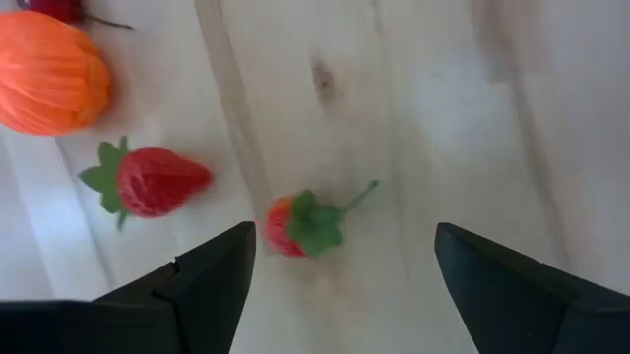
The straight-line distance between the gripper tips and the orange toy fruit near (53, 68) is 13.6 cm.
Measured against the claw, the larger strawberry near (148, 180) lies left.
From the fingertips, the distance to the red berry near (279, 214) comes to 3.2 cm.
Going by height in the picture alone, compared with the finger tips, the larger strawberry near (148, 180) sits higher.
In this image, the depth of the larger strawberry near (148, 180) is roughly 12.9 cm.
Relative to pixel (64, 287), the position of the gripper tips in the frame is higher.
